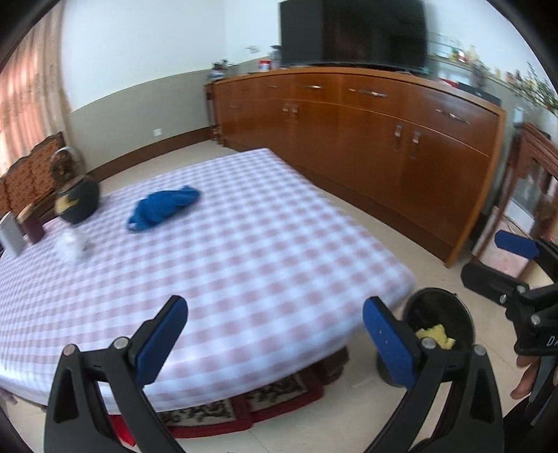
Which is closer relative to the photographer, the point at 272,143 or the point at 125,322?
the point at 125,322

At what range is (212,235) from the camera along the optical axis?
297 mm

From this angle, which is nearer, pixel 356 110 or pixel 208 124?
pixel 356 110

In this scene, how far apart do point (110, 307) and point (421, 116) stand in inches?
42.22

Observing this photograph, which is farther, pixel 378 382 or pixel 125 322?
pixel 378 382

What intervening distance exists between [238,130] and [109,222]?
173.9cm

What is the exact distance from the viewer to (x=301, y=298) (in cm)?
20.9

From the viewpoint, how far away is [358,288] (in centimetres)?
21.1

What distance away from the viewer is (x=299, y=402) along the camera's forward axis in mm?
383

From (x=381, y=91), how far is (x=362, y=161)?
1.236 ft

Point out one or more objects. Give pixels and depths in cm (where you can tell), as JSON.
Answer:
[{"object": "crumpled blue cloth", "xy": [162, 207], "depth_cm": 31.2}, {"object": "checked table", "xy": [244, 244], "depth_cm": 27.8}, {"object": "long wooden sideboard", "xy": [366, 139], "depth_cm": 88.3}, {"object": "dark round pot", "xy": [78, 202]}, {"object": "bin", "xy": [450, 314]}]

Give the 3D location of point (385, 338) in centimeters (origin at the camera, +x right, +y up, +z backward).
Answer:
(5.1, -4.6, -7.9)

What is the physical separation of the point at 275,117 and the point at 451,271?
56.29 inches

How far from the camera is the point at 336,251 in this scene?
0.26 metres

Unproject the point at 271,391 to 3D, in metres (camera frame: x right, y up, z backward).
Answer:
(-0.003, -0.364, -0.408)

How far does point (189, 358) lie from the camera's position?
162 mm

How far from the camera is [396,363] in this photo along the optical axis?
66 millimetres

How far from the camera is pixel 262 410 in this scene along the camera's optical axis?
0.37 m
